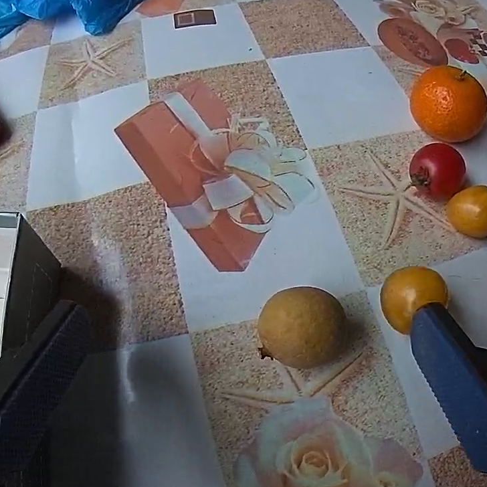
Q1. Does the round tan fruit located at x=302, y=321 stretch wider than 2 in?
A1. No.

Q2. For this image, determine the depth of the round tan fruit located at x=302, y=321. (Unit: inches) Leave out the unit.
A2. 4.4

